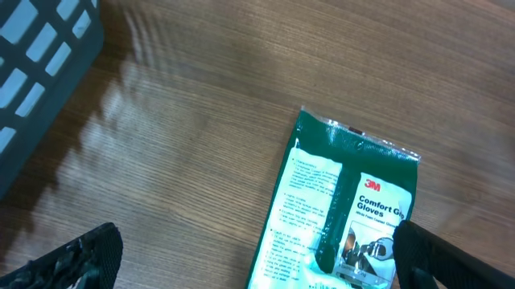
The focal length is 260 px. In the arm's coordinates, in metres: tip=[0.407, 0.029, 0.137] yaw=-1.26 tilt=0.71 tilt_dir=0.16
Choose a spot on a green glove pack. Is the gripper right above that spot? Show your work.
Green glove pack: at (344, 196)
Spot straight below the gripper: (236, 220)
Gap right in the image ≈ 0.098 m
Gap up in the image ≈ 0.023 m
Image right, in the arm's axes = (cos(yaw), sin(yaw)) = (cos(-1.26), sin(-1.26)) = (0.306, -0.952)
Image up, in the arm's axes = (-sin(yaw), cos(yaw)) = (0.952, 0.306)
Move = gap right * image right + gap up * image up = 0.098 * (0.306, -0.952) + 0.023 * (0.952, 0.306) = (0.052, -0.086) m
Goal = tip + move = (0.407, 0.029) + (0.052, -0.086) = (0.459, -0.057) m
Distance to move = sqrt(0.052^2 + (-0.086)^2) = 0.100 m
Lined up (within 0.02 m)? 0.100 >= 0.02, so no
